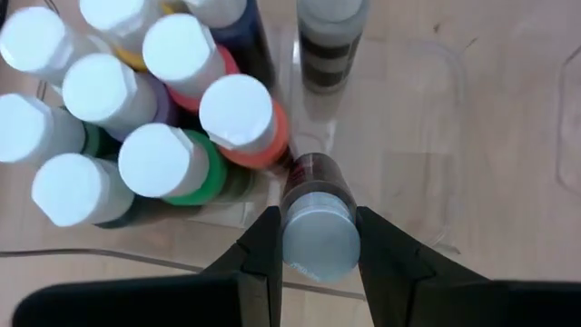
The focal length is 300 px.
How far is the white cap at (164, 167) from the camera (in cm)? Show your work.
True span ~ 2.5 cm
Opposite edges: (164, 124), (164, 196)
Span in pixels = 196 - 124 = 72 px
Depth = focal length * true span / span in pixels = 300 * 2.5 / 72 = 10.4 cm
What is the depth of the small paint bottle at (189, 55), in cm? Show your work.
True span ~ 2.5 cm
Opposite edges: (161, 80), (211, 36)
Span in pixels = sqrt((211 - 161)**2 + (80 - 36)**2) = 67 px
Depth = focal length * true span / span in pixels = 300 * 2.5 / 67 = 11.2 cm
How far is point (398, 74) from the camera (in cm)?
20.6
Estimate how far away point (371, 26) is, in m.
0.211
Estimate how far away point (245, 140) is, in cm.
10.1
